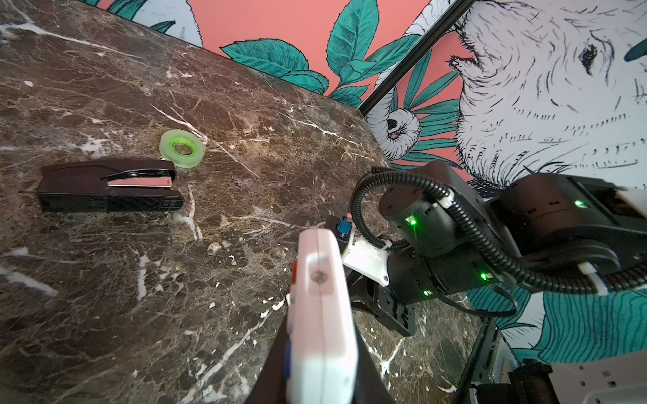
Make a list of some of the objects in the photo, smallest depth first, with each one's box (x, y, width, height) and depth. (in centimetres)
- black stapler: [37, 158, 147, 54]; 22.2 cm
- green tape roll: [159, 129, 46, 39]; 29.3 cm

